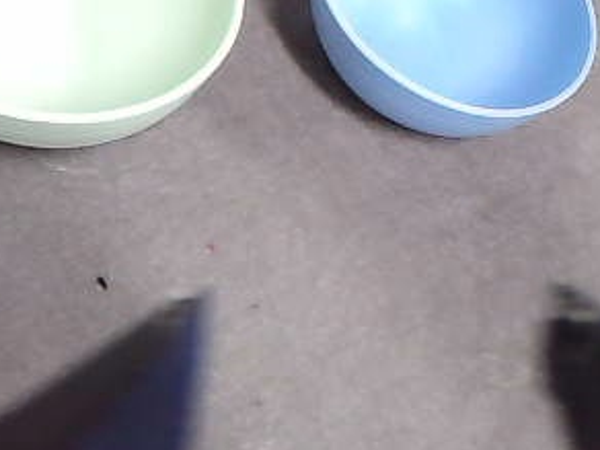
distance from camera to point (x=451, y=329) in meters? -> 0.393m
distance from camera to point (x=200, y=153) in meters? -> 0.398m
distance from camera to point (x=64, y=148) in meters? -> 0.381m
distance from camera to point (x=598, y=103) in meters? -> 0.481m
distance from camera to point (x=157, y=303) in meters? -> 0.362m
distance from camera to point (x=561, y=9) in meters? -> 0.436m
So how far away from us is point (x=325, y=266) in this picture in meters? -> 0.390m
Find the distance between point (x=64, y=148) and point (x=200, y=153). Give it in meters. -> 0.054m
